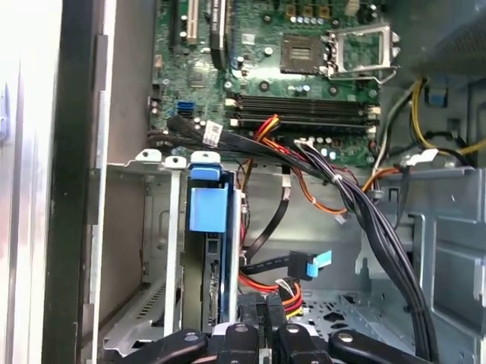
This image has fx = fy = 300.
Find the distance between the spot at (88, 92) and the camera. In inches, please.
6.4in
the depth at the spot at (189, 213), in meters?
0.183m
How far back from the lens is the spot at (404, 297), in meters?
0.210m
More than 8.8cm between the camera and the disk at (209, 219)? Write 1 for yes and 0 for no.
1
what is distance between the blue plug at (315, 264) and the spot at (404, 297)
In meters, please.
0.070m
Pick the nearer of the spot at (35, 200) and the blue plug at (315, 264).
The blue plug at (315, 264)
